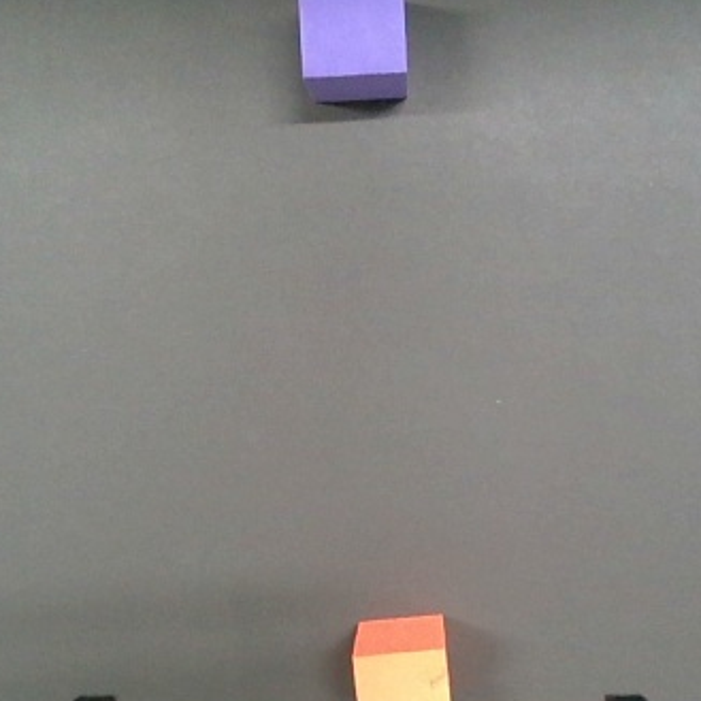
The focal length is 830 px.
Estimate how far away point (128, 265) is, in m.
0.553
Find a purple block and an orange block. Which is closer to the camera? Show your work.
Purple block: pixel (354, 30), depth ≈ 47.2 cm
Orange block: pixel (405, 678), depth ≈ 53.3 cm
Compare the depths: 47.2 < 53.3
Answer: purple block
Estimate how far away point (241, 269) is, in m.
0.552
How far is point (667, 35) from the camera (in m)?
0.524
